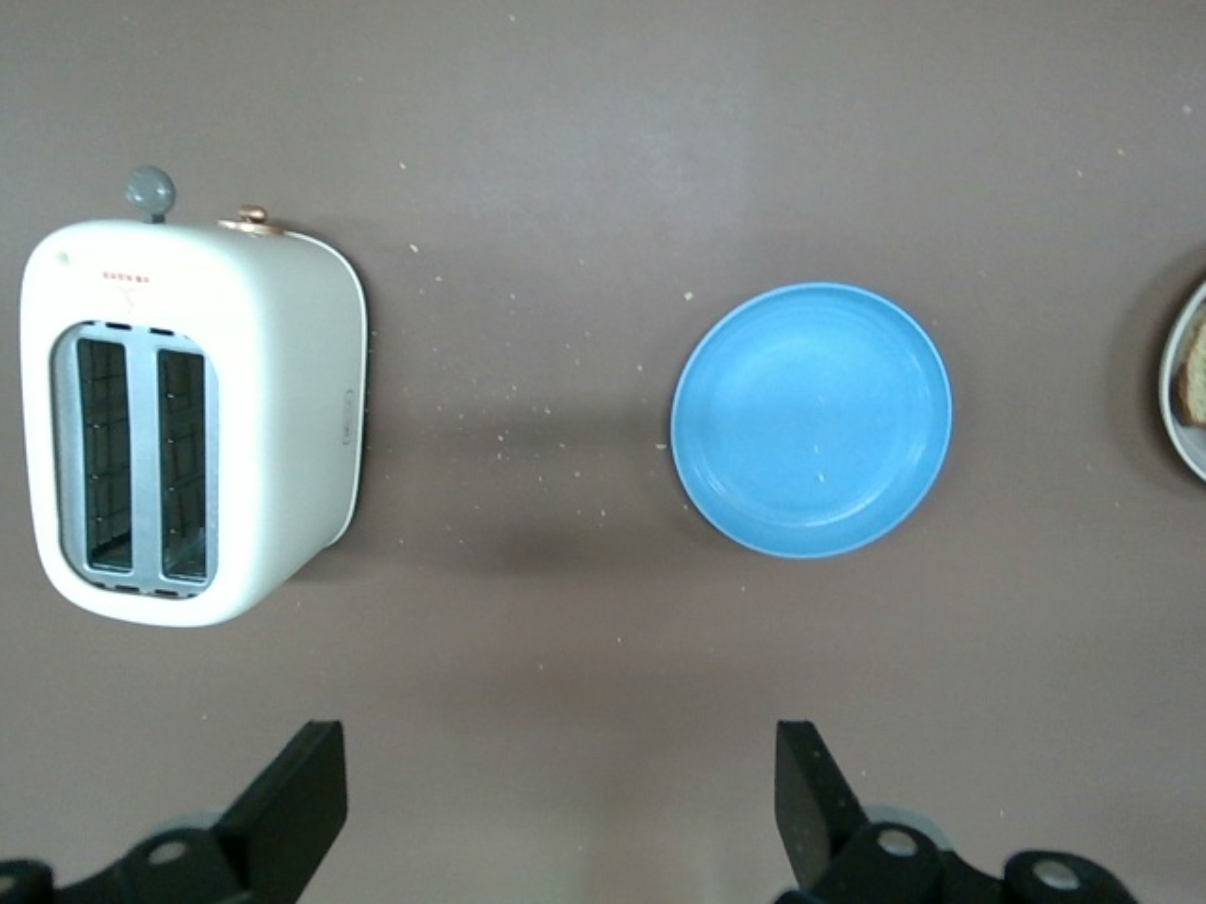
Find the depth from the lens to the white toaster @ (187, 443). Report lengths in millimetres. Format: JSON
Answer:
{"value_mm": 413}
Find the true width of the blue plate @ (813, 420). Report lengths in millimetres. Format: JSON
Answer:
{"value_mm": 200}
